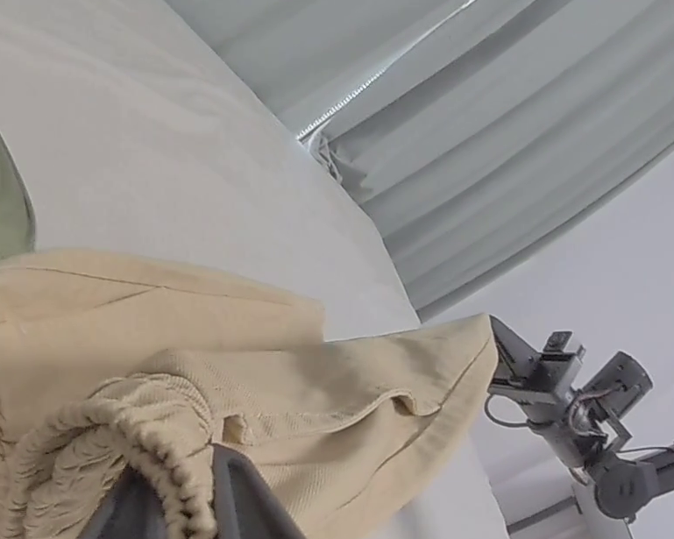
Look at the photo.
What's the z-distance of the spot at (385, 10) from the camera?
That's 1.17 m.
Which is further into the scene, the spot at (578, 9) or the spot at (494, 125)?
I'd go with the spot at (494, 125).
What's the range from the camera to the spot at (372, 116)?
Close to 1.48 m.
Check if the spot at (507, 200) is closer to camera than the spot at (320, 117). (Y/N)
N
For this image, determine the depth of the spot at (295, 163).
The depth is 1.10 m.
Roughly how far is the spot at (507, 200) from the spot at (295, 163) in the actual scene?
Just about 1.20 m.
